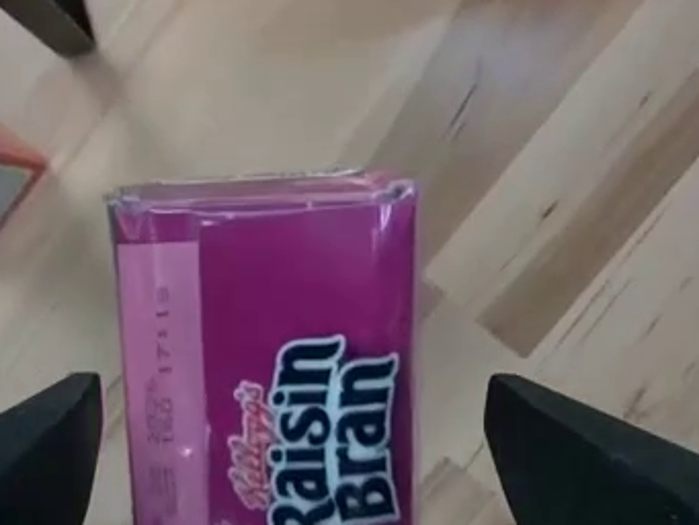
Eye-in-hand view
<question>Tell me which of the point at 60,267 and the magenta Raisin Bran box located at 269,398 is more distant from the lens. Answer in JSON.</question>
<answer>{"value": "point at 60,267"}</answer>
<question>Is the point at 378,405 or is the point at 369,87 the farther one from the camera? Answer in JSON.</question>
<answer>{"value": "point at 369,87"}</answer>
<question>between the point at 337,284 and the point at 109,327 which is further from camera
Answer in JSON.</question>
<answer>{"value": "point at 109,327"}</answer>
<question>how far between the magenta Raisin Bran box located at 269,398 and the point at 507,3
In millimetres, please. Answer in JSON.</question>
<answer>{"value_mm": 169}</answer>
